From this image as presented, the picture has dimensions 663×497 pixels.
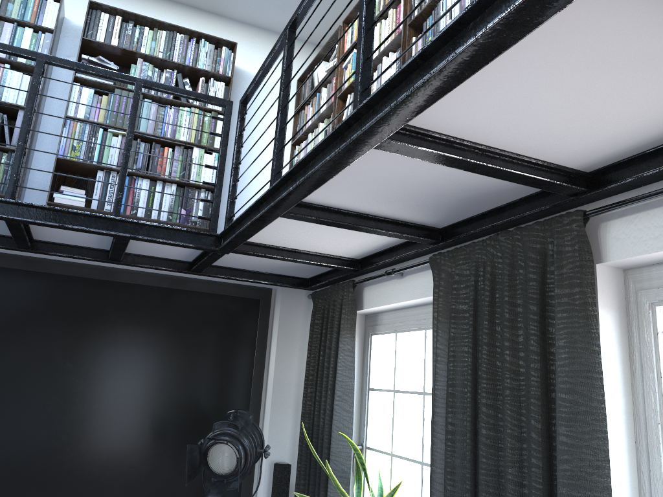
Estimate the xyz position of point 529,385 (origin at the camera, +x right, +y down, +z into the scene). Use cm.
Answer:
(68, 55, 196)

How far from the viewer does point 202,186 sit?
154 inches

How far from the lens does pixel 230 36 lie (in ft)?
15.1

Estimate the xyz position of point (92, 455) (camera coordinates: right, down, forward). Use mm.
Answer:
(-1528, 1472, 3664)

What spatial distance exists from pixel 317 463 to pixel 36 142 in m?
2.77

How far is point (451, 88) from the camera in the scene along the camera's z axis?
1.33 meters

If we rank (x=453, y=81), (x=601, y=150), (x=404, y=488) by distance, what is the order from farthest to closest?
(x=404, y=488) → (x=601, y=150) → (x=453, y=81)

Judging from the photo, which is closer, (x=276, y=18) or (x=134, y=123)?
(x=134, y=123)

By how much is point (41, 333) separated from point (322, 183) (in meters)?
2.63

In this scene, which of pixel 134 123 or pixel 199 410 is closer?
pixel 134 123

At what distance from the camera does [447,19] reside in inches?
104

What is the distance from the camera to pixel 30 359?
12.0 feet

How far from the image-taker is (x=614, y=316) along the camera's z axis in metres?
1.94

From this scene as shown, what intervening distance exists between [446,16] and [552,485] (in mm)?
1998

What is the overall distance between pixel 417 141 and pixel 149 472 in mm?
3137

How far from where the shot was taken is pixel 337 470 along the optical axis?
3.28 meters

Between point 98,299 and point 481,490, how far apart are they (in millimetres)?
2814

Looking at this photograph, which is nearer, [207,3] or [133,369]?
[133,369]

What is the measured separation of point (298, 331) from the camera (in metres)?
4.28

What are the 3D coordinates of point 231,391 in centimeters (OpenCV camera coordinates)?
(-72, 118, 410)

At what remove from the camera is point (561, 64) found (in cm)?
134

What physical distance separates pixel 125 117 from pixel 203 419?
2.13 metres

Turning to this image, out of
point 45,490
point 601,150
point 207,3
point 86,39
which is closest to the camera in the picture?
point 601,150
